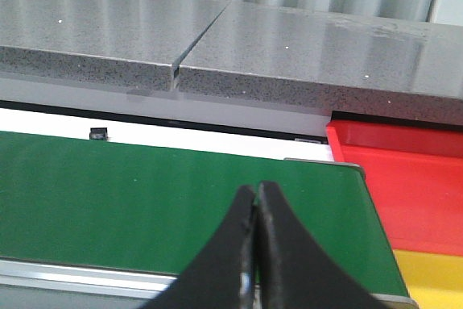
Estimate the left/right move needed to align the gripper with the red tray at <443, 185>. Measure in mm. right by 227
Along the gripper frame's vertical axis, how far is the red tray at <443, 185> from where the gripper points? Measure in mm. down by 194
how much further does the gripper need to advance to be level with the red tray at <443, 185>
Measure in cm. 33.1
